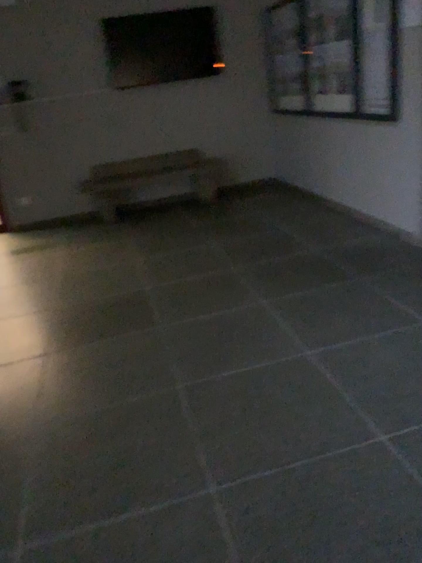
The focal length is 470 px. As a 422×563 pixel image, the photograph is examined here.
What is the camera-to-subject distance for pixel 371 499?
1585 millimetres

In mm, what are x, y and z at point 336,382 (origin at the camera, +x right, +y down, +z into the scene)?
(585, 497, 2184)

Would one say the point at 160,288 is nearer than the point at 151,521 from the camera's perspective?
No

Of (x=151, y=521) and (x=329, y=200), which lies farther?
(x=329, y=200)

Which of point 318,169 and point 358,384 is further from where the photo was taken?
point 318,169

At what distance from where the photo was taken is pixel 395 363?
7.41 feet

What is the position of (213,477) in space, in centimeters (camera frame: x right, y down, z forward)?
(1, 76, 177)

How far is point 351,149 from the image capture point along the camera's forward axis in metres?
4.15

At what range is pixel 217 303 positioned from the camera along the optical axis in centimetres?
312

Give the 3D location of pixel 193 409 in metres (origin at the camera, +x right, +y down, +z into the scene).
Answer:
(-0.08, 0.61, 2.16)

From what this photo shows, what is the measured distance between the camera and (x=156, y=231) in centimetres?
493

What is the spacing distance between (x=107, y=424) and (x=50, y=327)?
3.99 feet

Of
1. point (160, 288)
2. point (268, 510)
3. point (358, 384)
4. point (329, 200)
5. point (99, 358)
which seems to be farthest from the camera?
point (329, 200)

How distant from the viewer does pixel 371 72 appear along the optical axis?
11.9 feet

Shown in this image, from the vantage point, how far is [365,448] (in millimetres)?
1791

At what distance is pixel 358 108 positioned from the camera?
3895 mm

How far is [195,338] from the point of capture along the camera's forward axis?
2.74m

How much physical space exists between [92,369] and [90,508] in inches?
38.1

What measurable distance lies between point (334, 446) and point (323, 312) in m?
1.11

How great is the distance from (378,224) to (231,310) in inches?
68.8

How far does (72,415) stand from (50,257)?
262 centimetres

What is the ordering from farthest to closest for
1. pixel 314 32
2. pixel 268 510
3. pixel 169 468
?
pixel 314 32
pixel 169 468
pixel 268 510

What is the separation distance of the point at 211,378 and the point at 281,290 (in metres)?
1.04
